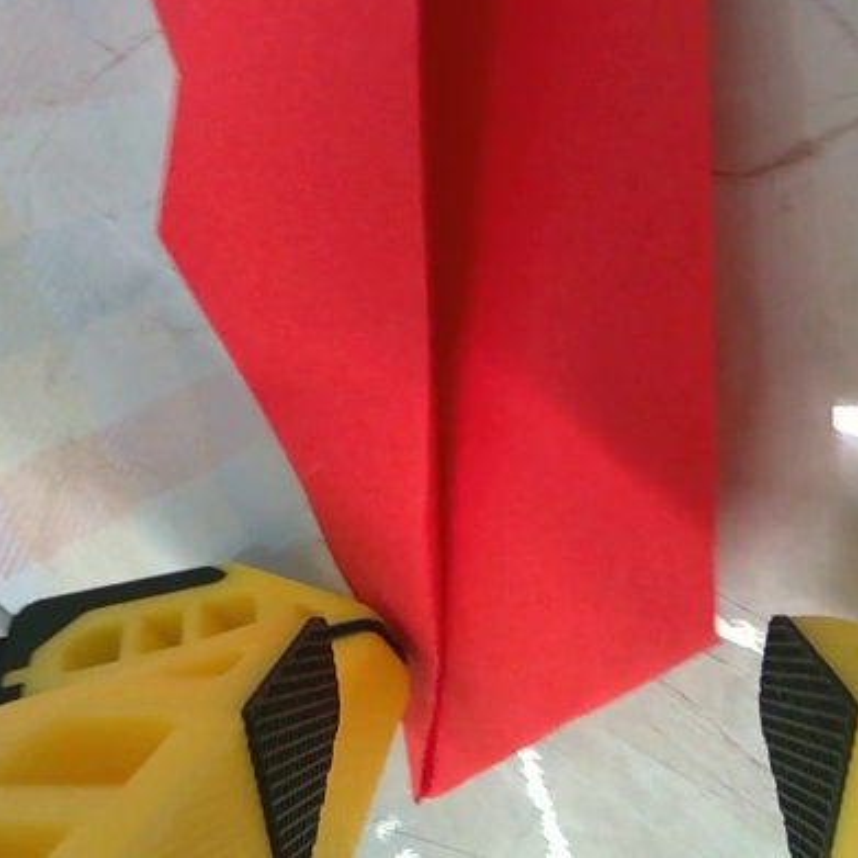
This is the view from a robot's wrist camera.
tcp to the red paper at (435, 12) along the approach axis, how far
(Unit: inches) around 1.2 inches
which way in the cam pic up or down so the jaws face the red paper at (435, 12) up
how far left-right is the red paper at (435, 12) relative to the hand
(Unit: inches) 0.5 inches left
